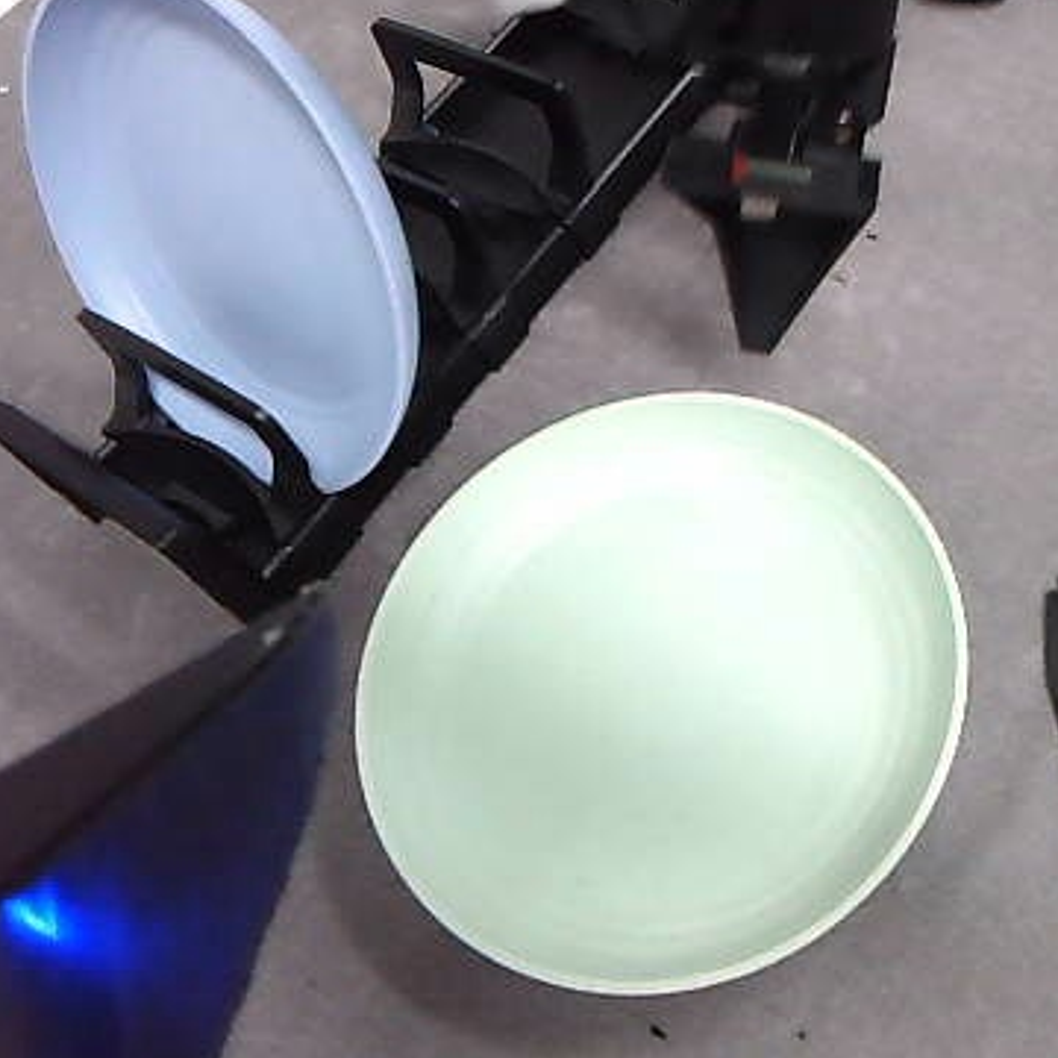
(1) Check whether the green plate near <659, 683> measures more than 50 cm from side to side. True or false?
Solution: false
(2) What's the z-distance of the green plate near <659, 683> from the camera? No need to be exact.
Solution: Estimated at 45 cm.
